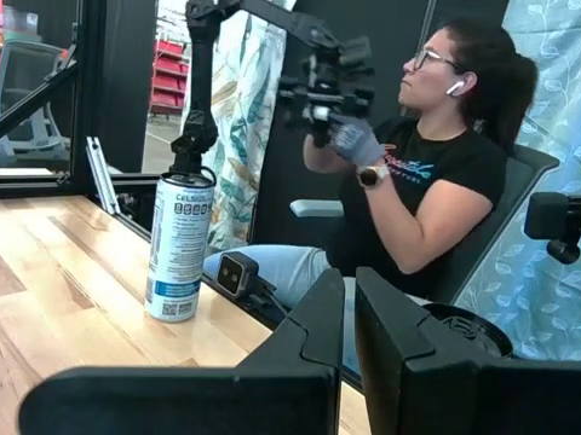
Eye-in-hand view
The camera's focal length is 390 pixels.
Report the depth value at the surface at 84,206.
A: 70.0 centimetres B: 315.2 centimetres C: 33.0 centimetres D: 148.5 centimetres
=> A
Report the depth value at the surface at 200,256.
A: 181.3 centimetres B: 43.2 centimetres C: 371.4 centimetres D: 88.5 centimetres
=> B
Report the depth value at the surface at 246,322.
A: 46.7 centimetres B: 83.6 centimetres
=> A
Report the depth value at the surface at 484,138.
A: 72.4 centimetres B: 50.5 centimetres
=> A
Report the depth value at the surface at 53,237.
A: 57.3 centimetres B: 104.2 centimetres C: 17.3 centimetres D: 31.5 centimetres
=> A
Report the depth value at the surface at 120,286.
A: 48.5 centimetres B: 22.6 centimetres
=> A
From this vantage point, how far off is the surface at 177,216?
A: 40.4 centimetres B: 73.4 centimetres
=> A
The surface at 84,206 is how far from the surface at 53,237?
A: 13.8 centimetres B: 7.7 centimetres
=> A
